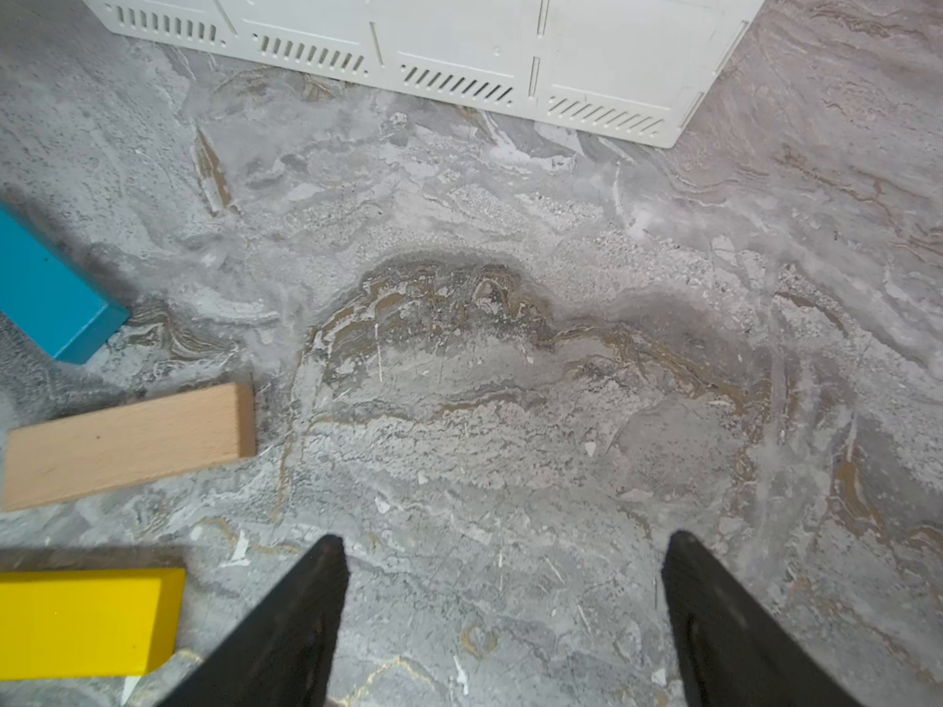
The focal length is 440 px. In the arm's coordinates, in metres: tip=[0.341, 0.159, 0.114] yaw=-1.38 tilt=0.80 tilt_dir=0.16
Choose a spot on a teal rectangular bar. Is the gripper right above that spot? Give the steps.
Teal rectangular bar: pixel (15, 284)
Going straight down, the gripper lands at: (503, 517)
Error right in the image ≈ -0.224 m
Error up in the image ≈ 0.089 m
Image right, in the arm's axes = (cos(yaw), sin(yaw)) = (cos(-1.38), sin(-1.38)) = (0.190, -0.982)
Image up, in the arm's axes = (-sin(yaw), cos(yaw)) = (0.982, 0.190)
Move = error right × image right + error up × image up = -0.224 × (0.190, -0.982) + 0.089 × (0.982, 0.190) = (0.045, 0.237) m
Target = tip + move = (0.341, 0.159) + (0.045, 0.237) = (0.386, 0.396) m
Distance to move = √(0.045² + 0.237²) = 0.241 m
Lined up (within 0.02 m)? 0.241 ≥ 0.02, so no
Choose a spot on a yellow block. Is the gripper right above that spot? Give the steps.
Yellow block: pixel (49, 623)
Going straight down, the gripper lands at: (503, 517)
Error right in the image ≈ -0.170 m
Error up in the image ≈ -0.035 m
Image right, in the arm's axes = (cos(yaw), sin(yaw)) = (cos(-1.38), sin(-1.38)) = (0.190, -0.982)
Image up, in the arm's axes = (-sin(yaw), cos(yaw)) = (0.982, 0.190)
Move = error right × image right + error up × image up = -0.170 × (0.190, -0.982) + (-0.035) × (0.982, 0.190) = (-0.067, 0.160) m
Target = tip + move = (0.341, 0.159) + (-0.067, 0.160) = (0.274, 0.319) m
Distance to move = √((-0.067)² + 0.160²) = 0.173 m
Lined up (within 0.02 m)? 0.173 ≥ 0.02, so no
